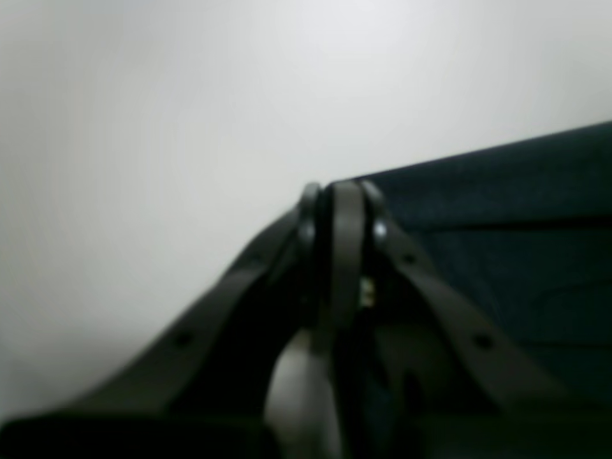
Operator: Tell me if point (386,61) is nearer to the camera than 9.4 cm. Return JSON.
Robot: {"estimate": false}
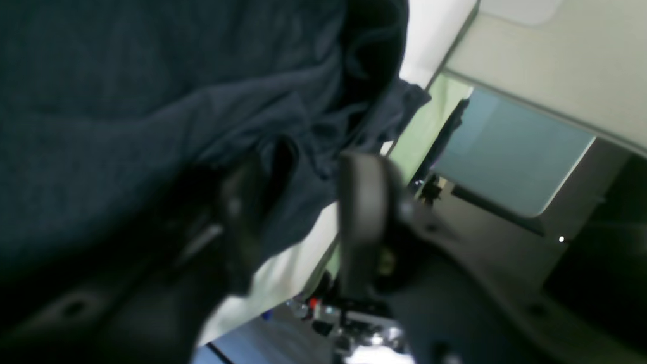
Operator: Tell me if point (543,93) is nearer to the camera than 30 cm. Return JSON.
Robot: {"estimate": false}
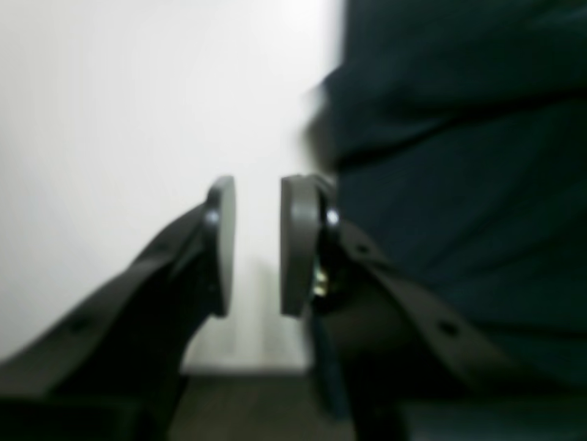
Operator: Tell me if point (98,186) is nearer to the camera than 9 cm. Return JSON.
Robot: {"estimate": false}
